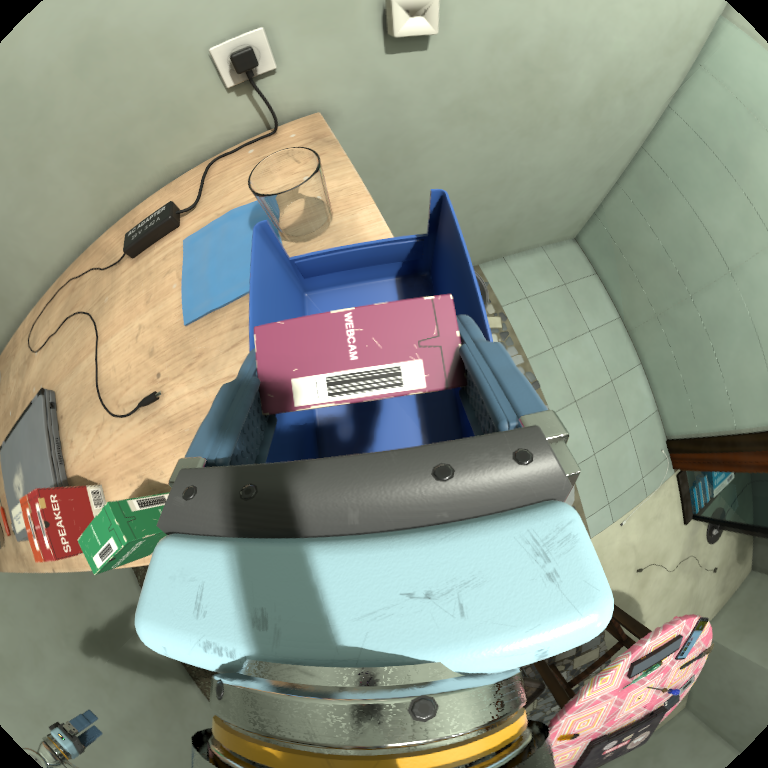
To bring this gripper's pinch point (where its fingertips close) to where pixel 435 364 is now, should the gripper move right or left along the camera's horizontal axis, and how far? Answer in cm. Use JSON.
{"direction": "right", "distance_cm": 3.2}

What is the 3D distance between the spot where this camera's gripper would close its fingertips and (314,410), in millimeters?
159

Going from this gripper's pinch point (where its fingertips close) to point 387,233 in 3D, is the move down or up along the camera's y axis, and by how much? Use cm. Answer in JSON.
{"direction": "up", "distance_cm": 16.1}

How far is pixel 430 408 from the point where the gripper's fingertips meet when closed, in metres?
0.153

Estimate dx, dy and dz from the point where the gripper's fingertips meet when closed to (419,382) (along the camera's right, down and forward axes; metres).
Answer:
(0.026, 0.014, -0.027)

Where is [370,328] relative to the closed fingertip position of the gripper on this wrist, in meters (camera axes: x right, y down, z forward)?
(0.006, -0.008, -0.026)

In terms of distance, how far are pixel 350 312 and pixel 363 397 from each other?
0.118 ft

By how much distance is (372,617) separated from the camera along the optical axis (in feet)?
0.126

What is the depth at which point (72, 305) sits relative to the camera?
366 millimetres

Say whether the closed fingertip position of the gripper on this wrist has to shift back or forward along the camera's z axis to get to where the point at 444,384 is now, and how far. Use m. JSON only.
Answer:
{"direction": "back", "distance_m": 0.028}

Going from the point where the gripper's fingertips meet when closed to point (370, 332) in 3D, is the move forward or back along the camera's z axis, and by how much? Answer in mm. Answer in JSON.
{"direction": "back", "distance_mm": 26}

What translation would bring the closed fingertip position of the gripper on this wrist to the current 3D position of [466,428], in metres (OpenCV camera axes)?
(0.084, 0.054, 0.112)

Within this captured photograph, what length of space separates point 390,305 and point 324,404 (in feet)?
0.162

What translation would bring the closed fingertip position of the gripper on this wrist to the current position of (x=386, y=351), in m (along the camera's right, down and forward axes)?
(0.012, 0.001, -0.026)

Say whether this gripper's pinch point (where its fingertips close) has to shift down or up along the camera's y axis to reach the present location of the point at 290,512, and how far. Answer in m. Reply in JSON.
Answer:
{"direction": "down", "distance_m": 0.041}

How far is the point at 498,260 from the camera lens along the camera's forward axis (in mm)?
1264

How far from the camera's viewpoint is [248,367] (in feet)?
0.425

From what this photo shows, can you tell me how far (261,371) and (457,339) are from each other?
0.278ft

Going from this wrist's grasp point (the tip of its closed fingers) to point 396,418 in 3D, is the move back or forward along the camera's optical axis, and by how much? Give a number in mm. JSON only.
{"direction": "forward", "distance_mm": 138}

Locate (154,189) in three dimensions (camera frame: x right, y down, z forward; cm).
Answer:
(-43.5, -36.8, 38.9)
